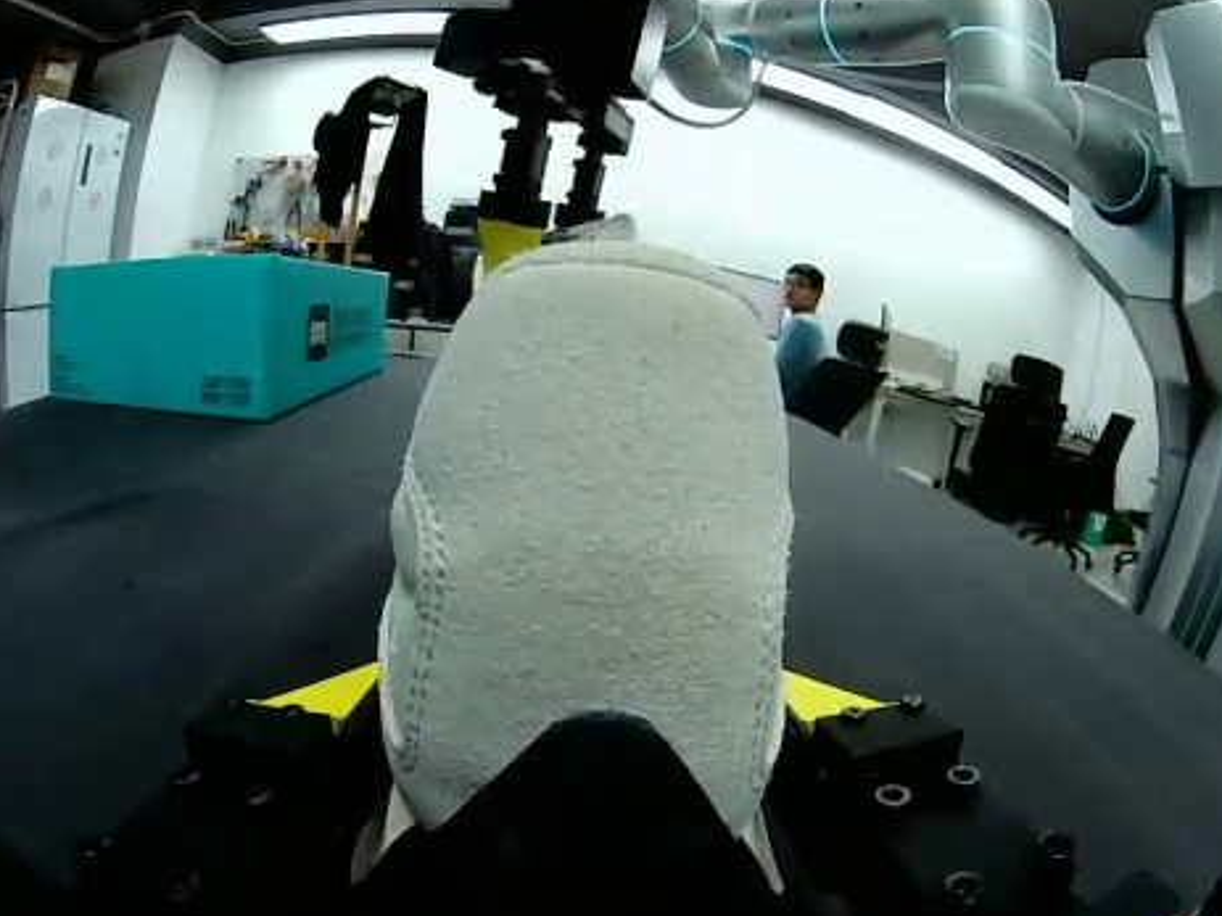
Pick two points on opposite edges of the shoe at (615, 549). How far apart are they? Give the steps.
Physical span ≈ 5.7 cm
Edge pixels: (392, 541), (788, 556)
Span in pixels = √((788 - 392)² + (556 - 541)²) = 396 px
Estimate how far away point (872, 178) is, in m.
2.950
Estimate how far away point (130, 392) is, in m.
0.391
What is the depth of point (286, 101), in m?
2.681
